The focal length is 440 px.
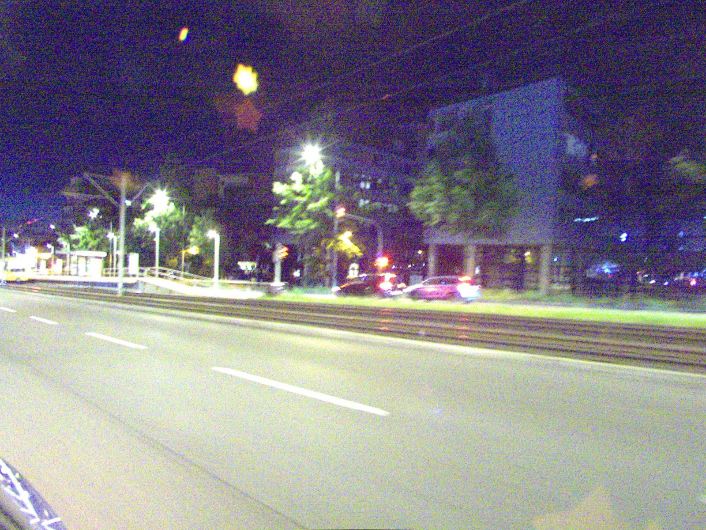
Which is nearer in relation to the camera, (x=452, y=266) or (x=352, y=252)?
(x=352, y=252)

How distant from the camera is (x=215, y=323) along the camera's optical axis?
1178 centimetres

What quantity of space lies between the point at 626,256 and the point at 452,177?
19828mm

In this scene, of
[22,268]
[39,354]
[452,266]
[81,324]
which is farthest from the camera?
[22,268]

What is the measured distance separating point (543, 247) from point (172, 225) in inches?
1935

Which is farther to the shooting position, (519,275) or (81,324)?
(519,275)

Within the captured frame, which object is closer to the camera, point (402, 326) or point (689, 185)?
point (402, 326)

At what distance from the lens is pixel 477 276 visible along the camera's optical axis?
4433 centimetres

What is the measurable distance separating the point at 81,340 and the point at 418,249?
198 feet

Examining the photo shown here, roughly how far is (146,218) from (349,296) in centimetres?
4560

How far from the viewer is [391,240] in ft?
223

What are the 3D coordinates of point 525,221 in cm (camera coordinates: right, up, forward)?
(1561, 385, 3947)

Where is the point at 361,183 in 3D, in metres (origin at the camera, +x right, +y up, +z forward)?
(1.32, 12.27, 68.01)

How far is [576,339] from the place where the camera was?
8.43 metres

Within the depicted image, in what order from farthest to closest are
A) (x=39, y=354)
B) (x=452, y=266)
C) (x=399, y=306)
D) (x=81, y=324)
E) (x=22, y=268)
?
(x=22, y=268) > (x=452, y=266) > (x=399, y=306) > (x=81, y=324) > (x=39, y=354)

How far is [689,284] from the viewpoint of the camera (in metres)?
42.8

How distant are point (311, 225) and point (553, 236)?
21.0 metres

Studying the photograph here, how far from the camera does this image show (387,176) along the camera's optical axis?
221ft

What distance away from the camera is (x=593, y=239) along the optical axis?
4482 cm

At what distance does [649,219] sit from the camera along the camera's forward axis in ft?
149

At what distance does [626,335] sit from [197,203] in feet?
200

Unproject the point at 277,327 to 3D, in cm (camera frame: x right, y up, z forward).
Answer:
(-180, -147, 1065)

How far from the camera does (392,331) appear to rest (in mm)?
9624
